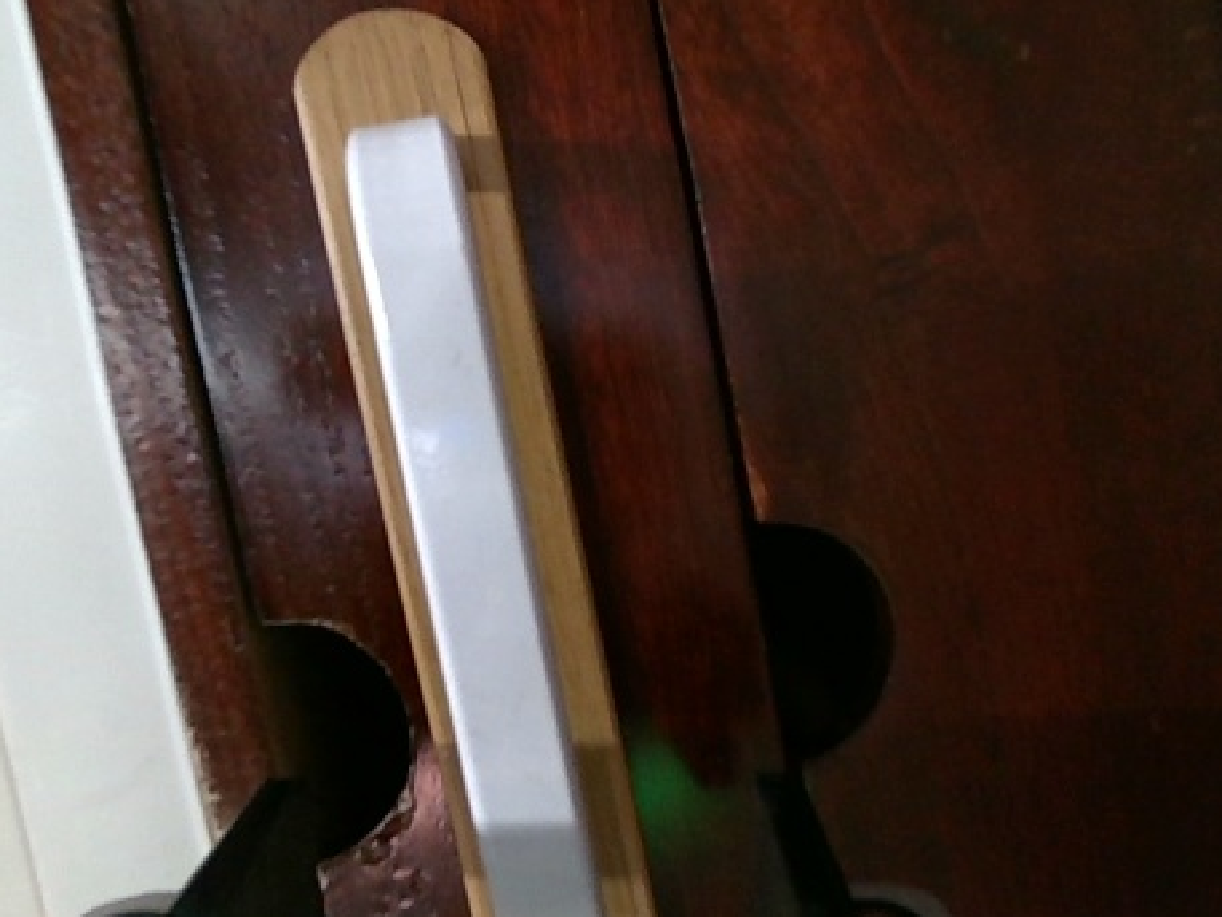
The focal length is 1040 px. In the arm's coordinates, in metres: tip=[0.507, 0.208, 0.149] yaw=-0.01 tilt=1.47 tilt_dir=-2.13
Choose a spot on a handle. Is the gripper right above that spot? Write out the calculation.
Handle: pixel (485, 661)
Going straight down, the gripper lands at: (831, 698)
Error right in the picture ≈ -0.009 m
Error up in the picture ≈ 0.036 m
Picture right, in the arm's axes = (cos(yaw), sin(yaw)) = (cos(-0.01), sin(-0.01)) = (1.000, -0.010)
Picture up, in the arm's axes = (-sin(yaw), cos(yaw)) = (0.010, 1.000)
Move = error right · picture right + error up · picture up = -0.009 · (1.000, -0.010) + 0.036 · (0.010, 1.000) = (-0.009, 0.036) m
New position = tip + move = (0.507, 0.208) + (-0.009, 0.036) = (0.498, 0.244) m
Length of the move = √((-0.009)² + 0.036²) = 0.037 m
Lined up (within 0.02 m)? 0.037 ≥ 0.02, so no
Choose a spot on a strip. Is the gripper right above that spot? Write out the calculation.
Strip: pixel (405, 70)
Going straight down, the gripper lands at: (831, 698)
Error right in the picture ≈ -0.095 m
Error up in the picture ≈ 0.049 m
Picture right, in the arm's axes = (cos(yaw), sin(yaw)) = (cos(-0.01), sin(-0.01)) = (1.000, -0.010)
Picture up, in the arm's axes = (-sin(yaw), cos(yaw)) = (0.010, 1.000)
Move = error right · picture right + error up · picture up = -0.095 · (1.000, -0.010) + 0.049 · (0.010, 1.000) = (-0.095, 0.050) m
New position = tip + move = (0.507, 0.208) + (-0.095, 0.050) = (0.412, 0.258) m
Length of the move = √((-0.095)² + 0.050²) = 0.107 m
Lined up (within 0.02 m)? 0.107 ≥ 0.02, so no
